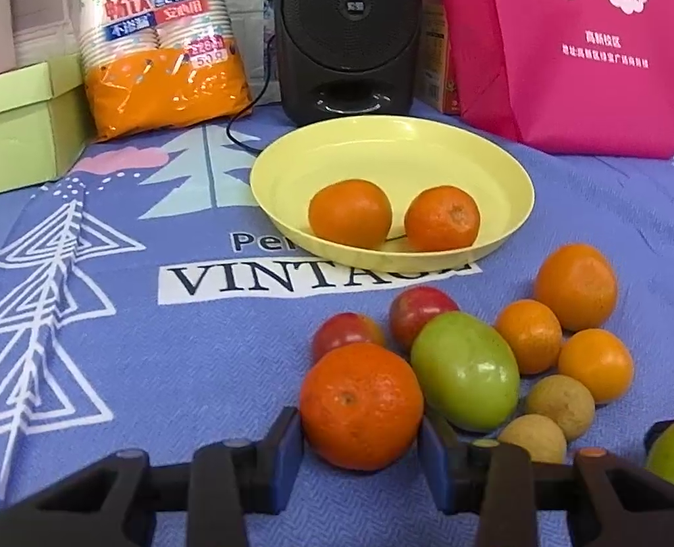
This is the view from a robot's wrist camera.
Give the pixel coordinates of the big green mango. (x=465, y=369)
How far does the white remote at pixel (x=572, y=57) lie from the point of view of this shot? I don't see a white remote.
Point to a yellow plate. (x=501, y=177)
